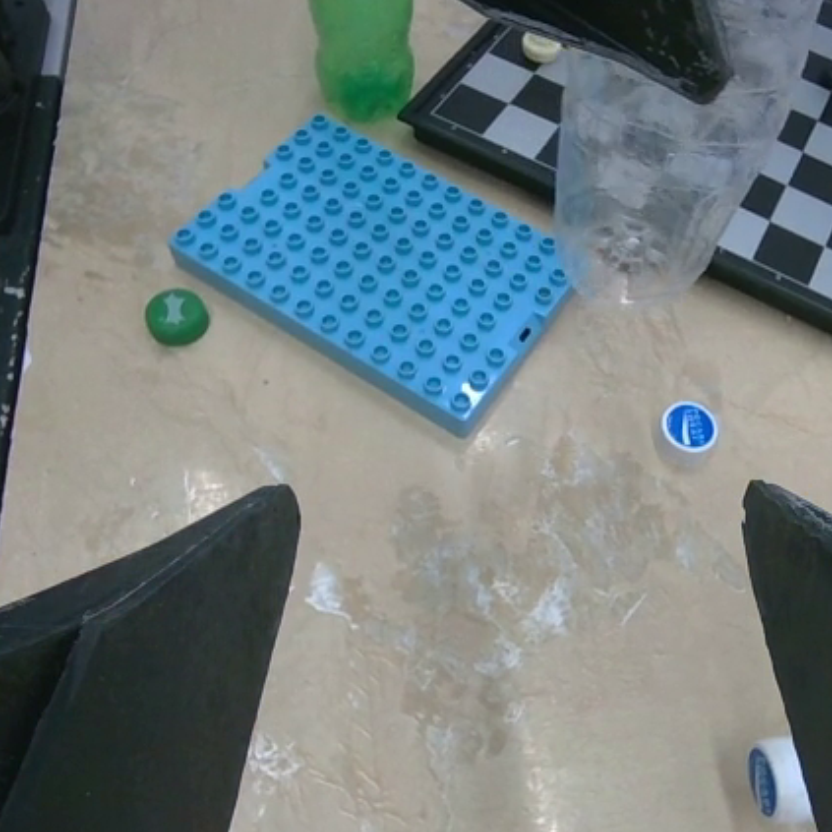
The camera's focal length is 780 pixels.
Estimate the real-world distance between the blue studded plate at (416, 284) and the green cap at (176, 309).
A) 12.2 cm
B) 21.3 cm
A)

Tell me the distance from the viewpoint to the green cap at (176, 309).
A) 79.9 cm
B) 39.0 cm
B)

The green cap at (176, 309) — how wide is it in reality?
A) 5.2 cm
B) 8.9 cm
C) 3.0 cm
C)

